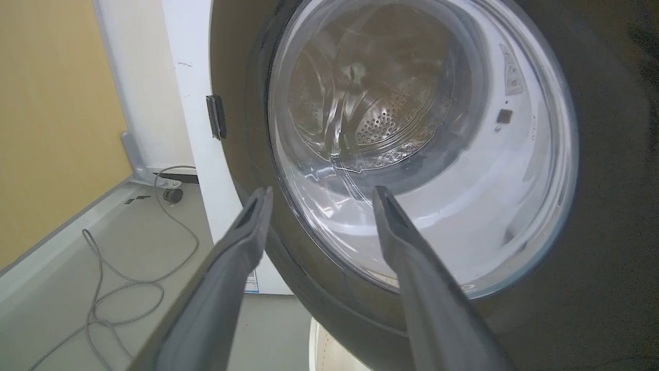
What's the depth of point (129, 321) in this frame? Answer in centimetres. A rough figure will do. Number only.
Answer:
57
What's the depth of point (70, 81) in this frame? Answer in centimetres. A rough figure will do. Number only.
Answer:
70
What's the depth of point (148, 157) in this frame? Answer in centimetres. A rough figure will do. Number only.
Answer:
100
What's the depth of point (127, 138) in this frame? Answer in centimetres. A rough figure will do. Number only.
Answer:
90
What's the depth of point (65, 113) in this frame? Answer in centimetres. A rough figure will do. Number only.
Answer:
69
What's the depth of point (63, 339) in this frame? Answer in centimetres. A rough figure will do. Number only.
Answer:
52
